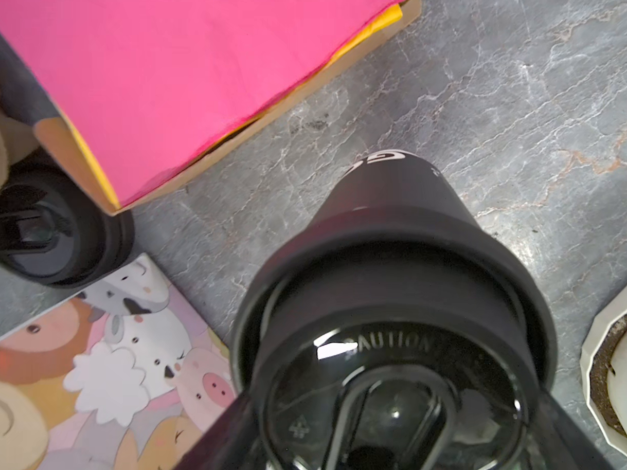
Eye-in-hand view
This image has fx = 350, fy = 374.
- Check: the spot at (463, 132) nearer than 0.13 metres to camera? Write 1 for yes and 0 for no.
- 0
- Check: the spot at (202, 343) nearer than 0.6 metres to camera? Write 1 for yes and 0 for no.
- 1
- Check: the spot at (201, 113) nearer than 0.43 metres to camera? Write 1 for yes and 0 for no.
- 1
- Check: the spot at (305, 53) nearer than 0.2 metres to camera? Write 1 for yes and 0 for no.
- 1
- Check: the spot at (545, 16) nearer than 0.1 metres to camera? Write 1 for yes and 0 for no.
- 0
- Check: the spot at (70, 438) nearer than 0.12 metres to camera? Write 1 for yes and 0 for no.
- 0
